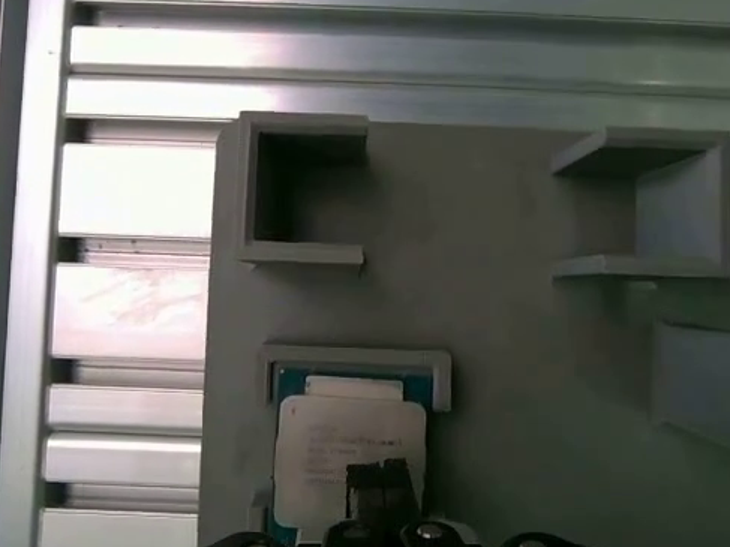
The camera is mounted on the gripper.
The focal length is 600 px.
The grey tray @ (x=540, y=379) — depth?

approximately 191 mm

Calculate the distance from the grey tray @ (x=540, y=379) to the cpu @ (x=330, y=432).

approximately 69 mm

What's the distance from my viewpoint to the cpu @ (x=330, y=432)?

approximately 173 mm

